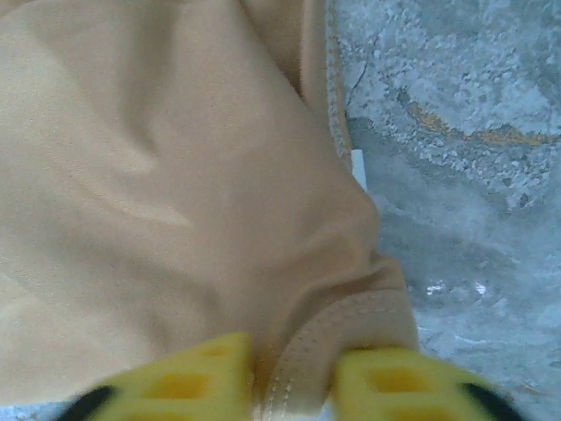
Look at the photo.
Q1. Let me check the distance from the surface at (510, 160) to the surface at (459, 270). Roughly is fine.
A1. Roughly 3 centimetres

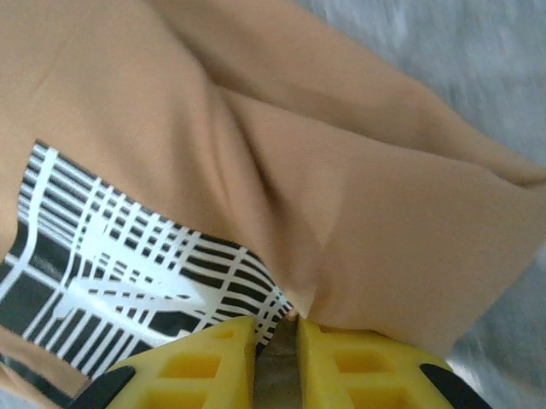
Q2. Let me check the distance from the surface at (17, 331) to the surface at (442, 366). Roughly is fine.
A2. Roughly 12 centimetres

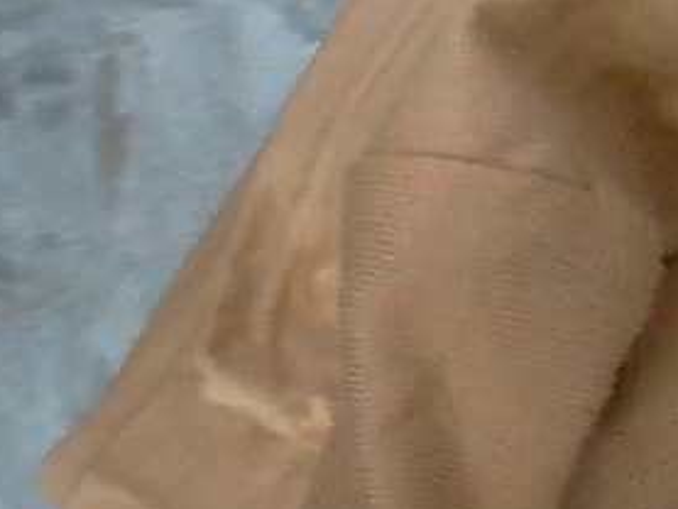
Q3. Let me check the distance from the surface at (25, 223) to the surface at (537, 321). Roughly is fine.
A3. Roughly 21 centimetres

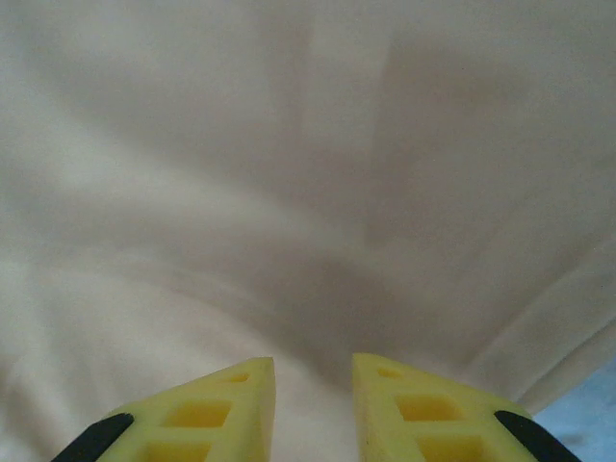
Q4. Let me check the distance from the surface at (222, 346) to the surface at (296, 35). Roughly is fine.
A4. Roughly 9 centimetres

